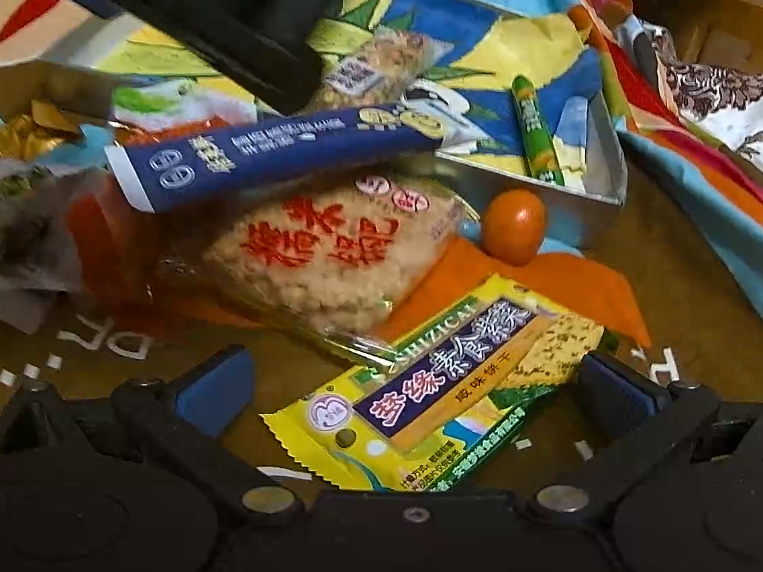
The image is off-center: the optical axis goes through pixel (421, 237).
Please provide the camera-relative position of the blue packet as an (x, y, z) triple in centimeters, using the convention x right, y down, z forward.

(-8.5, -2.0, 15.6)

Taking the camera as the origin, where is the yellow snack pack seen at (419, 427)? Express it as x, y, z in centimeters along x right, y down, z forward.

(0.1, 5.4, 13.2)

